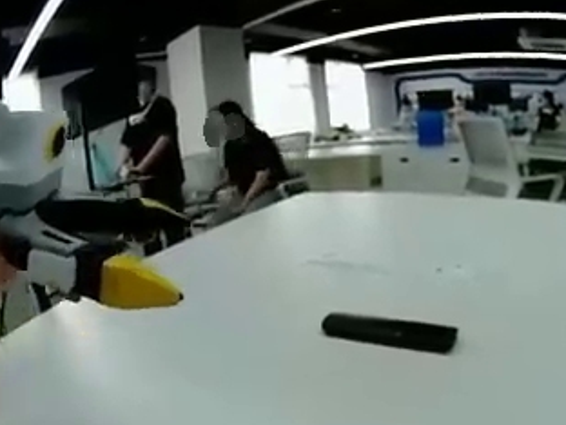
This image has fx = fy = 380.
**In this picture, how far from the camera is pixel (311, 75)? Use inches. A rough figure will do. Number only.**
206

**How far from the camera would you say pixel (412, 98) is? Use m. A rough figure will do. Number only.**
5.13

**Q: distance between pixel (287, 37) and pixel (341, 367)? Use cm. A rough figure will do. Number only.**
494

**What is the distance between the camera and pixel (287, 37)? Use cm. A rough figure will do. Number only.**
464

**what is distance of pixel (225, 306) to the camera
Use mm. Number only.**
551

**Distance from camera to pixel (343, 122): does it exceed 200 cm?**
Yes

